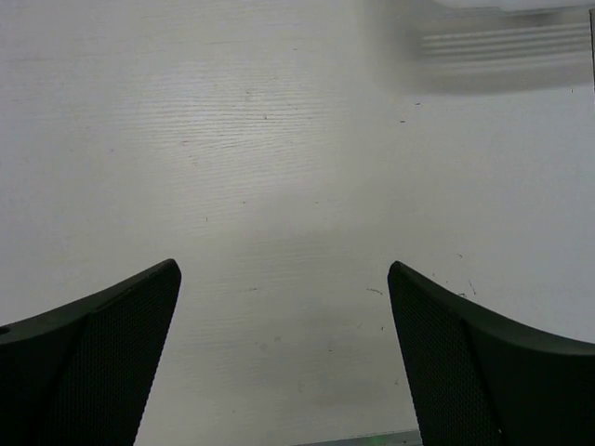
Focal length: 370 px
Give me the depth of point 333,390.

Estimated at 13.7 in.

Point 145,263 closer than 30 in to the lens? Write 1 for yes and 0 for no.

1

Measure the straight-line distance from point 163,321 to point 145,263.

They're about 8.6 in apart.

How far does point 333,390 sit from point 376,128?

It comes to 9.9 in.

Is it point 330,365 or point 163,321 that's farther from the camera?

The more distant is point 330,365.

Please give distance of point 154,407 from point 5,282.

About 7.0 in apart.

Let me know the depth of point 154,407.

Approximately 13.4 in.

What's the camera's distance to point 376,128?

13.3 in, roughly.

